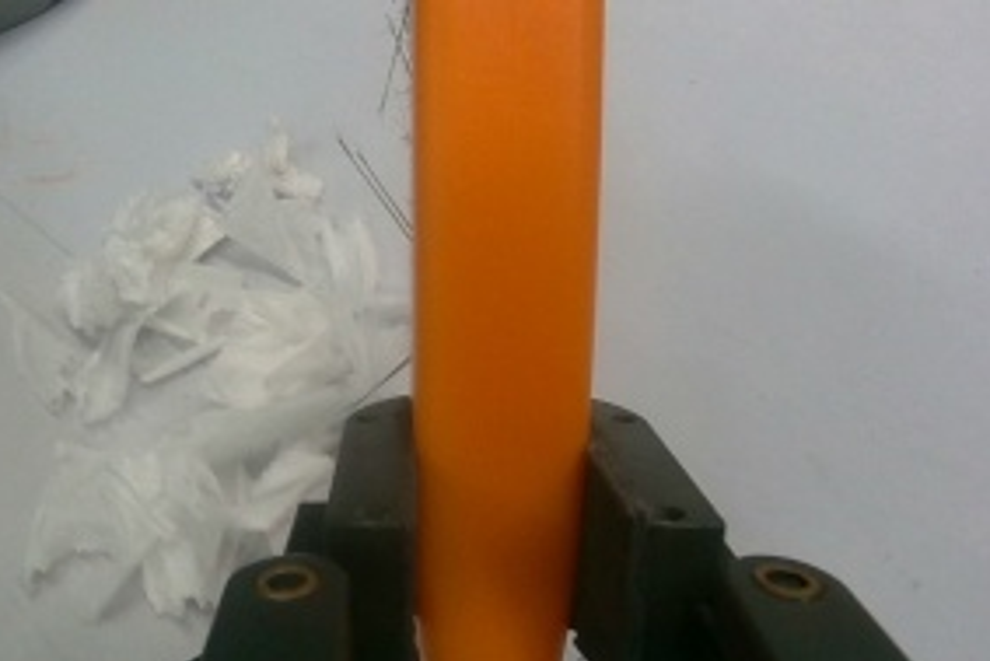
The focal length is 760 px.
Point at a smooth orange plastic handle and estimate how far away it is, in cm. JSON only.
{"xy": [508, 71], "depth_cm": 8.3}
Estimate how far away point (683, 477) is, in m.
0.08
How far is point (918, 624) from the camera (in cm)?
19.1
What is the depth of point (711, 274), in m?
0.24
